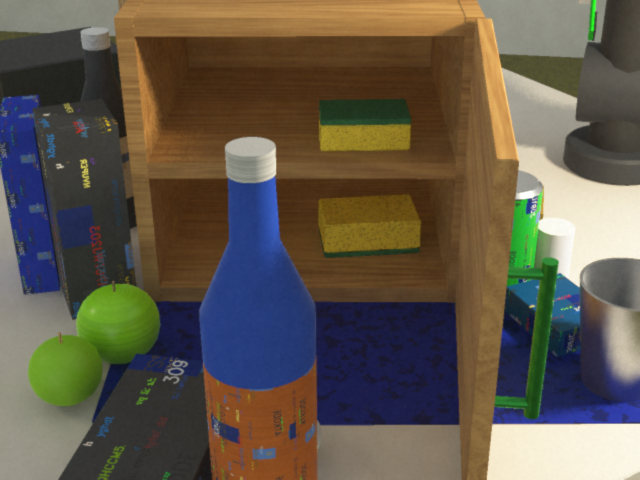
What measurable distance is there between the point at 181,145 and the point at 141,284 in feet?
0.543

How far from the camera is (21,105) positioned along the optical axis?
38.14 inches

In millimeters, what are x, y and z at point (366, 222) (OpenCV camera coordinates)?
(49, -19, 1006)

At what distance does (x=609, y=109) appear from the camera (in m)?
1.189

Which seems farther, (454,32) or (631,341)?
(454,32)

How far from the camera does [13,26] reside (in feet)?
14.725

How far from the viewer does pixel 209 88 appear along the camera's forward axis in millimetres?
1086

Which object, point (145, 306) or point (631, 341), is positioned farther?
point (145, 306)

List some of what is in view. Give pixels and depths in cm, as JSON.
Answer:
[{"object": "bottle", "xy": [258, 336], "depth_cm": 58.6}, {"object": "box", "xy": [85, 197], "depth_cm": 89.4}]

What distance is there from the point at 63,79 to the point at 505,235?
1897mm

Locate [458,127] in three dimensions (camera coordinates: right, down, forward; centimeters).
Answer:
(12.9, -10.5, 88.2)

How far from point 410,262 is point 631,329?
0.286 meters

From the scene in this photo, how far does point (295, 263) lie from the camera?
1.010 m

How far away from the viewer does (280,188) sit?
3.852ft

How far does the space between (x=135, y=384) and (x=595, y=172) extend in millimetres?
710

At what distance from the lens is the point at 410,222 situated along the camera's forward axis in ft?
3.309

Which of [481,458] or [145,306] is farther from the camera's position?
[145,306]

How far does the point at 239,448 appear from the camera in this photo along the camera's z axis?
0.629m
